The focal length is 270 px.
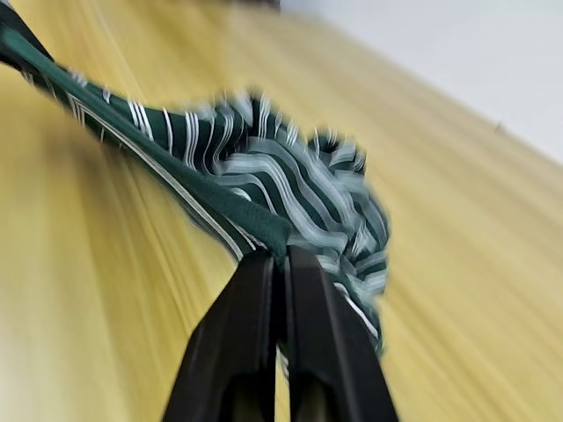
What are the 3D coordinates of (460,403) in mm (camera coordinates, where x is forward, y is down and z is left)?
(185, 123, -125)

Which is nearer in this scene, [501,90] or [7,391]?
[7,391]

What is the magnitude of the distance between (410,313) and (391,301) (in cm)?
1.7

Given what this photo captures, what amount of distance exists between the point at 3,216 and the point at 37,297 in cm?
7.9

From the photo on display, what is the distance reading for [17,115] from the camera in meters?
0.267

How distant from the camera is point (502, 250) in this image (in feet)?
1.058

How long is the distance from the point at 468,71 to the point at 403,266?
0.581m

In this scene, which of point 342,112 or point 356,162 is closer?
point 356,162

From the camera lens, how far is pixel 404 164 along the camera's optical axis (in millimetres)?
408

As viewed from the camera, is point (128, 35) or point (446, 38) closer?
point (128, 35)

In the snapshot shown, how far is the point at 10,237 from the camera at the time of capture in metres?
0.185

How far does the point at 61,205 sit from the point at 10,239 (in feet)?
0.133

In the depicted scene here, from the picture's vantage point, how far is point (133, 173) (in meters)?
0.250

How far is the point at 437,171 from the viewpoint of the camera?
418 millimetres

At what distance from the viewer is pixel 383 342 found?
20.2 centimetres

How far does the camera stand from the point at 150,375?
0.155 meters

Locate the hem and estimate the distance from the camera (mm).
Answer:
(265, 230), 95 mm

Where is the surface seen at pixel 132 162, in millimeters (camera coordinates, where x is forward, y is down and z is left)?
(258, -64, 144)
